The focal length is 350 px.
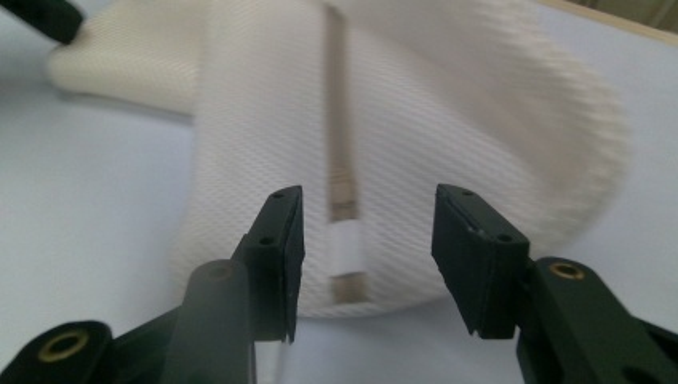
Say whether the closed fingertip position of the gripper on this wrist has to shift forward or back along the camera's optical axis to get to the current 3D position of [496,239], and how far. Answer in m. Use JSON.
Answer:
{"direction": "back", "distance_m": 0.043}

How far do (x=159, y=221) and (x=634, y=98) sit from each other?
1.017 feet

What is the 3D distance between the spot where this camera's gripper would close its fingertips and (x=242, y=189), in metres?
0.062

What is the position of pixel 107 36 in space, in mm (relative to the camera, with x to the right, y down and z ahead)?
(-163, -110, 244)

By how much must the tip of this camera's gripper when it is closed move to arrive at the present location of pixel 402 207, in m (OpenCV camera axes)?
(0.017, 0.000, 0.028)

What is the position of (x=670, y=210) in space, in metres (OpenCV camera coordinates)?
(0.171, 0.010, 0.178)

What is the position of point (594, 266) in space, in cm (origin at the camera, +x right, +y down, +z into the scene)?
(11.9, 3.5, 16.0)

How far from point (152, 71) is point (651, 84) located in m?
0.342

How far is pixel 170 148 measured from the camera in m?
0.217

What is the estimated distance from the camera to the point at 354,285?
0.145 metres

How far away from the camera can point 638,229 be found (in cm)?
17.1

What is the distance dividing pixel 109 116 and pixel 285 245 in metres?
0.227

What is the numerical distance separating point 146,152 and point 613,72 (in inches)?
12.93

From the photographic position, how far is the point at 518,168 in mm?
137

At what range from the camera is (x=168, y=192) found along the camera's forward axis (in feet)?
0.643

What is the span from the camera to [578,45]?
275 mm

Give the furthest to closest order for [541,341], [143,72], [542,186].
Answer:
[143,72]
[542,186]
[541,341]

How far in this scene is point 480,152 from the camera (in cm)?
14.0

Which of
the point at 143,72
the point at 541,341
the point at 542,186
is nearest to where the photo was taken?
the point at 541,341

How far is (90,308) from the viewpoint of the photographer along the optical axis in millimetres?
156

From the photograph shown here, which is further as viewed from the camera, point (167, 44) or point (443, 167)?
point (167, 44)

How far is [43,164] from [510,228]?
0.843 ft

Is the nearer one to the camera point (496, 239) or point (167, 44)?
point (496, 239)

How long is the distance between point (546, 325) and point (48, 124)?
11.74 inches

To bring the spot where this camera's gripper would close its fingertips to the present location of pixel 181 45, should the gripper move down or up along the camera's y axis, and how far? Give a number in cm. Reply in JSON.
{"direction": "up", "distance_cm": 10.6}

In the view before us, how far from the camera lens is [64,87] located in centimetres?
24.7

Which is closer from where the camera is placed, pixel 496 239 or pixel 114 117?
pixel 496 239
